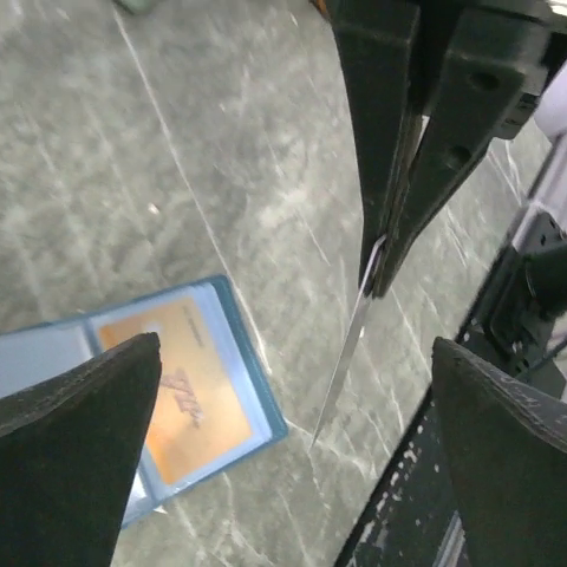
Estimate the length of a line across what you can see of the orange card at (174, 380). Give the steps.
True size ≈ 8.5 cm
Opposite edges: (144, 312), (211, 461)
Apparent size = sqrt((211 - 144)^2 + (461 - 312)^2) = 163 px
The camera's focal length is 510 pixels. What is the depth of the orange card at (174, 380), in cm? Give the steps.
Distance from the camera = focal length * true size / apparent size = 510 * 8.5 / 163 = 26.6 cm
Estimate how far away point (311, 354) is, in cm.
33.4
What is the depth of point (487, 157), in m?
0.54
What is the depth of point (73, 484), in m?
0.10
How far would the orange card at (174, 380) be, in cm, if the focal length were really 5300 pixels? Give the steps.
Distance from the camera = focal length * true size / apparent size = 5300 * 8.5 / 163 = 276.4 cm
